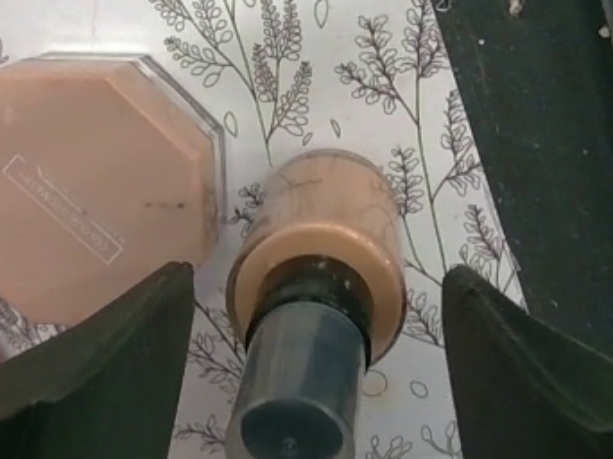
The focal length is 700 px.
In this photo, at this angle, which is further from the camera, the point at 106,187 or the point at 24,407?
the point at 106,187

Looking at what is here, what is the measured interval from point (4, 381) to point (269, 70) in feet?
0.361

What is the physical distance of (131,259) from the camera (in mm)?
166

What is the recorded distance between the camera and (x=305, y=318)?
11.7 cm

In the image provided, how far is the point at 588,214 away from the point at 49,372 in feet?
0.501

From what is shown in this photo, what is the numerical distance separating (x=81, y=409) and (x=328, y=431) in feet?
0.112

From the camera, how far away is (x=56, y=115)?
15.5 cm

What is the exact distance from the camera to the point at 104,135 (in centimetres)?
15.6

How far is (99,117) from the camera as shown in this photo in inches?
6.07

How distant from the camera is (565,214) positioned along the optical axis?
0.629 feet

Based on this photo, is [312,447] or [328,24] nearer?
[312,447]

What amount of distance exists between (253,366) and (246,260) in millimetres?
34

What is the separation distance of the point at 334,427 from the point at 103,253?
8.7cm

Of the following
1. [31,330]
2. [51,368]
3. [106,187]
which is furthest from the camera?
[31,330]

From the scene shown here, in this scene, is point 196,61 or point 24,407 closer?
point 24,407

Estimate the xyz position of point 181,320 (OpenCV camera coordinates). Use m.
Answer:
(-0.025, 0.018, 0.141)

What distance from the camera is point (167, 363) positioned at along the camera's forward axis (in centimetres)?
12.9

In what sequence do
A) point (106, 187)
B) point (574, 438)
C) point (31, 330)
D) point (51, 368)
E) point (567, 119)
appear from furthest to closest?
point (31, 330) > point (567, 119) > point (106, 187) > point (51, 368) > point (574, 438)

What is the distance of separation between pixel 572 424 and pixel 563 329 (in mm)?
140

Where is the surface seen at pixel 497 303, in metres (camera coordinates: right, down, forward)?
(0.032, 0.012, 0.117)

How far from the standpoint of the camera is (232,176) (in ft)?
0.617

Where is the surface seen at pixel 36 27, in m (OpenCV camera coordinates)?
(-0.069, -0.052, 0.177)

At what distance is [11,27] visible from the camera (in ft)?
0.584
